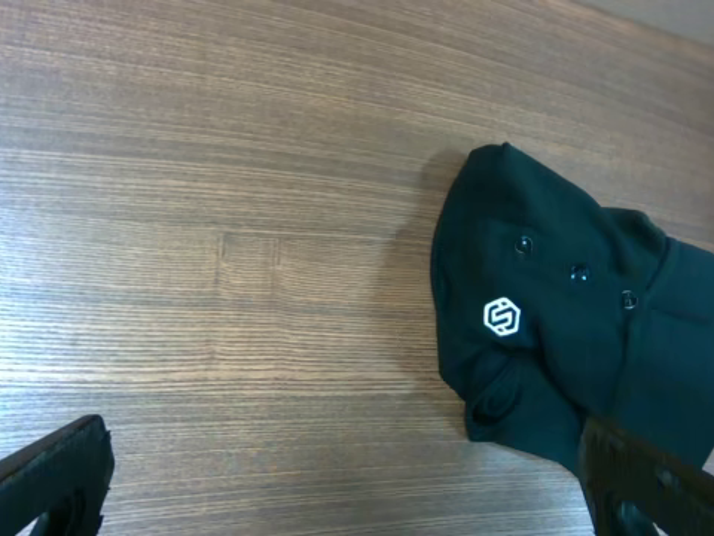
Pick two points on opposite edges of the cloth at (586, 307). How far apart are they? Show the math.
Real size ≈ 18.0 cm
Endpoints: (541, 456), (617, 209)
Size in pixels = √((617 - 541)² + (456 - 209)²) = 258 px
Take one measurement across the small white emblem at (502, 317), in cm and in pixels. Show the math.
Real size ≈ 2.4 cm
Endpoints: (502, 298), (502, 335)
Size in pixels = 335 - 298 = 37 px
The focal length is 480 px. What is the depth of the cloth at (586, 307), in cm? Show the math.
Depth = focal length · real size / size in pixels = 480 · 18.0 / 258 = 33.5 cm
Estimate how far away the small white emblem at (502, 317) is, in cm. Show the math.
Depth = focal length · real size / size in pixels = 480 · 2.4 / 37 = 31.1 cm
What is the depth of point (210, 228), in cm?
30.9
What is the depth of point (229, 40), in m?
0.34
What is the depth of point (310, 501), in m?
0.29
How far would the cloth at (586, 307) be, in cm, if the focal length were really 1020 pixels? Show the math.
Depth = focal length · real size / size in pixels = 1020 · 18.0 / 258 = 71.2 cm
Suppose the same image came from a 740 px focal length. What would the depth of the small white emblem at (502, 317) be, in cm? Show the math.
Depth = focal length · real size / size in pixels = 740 · 2.4 / 37 = 48.0 cm
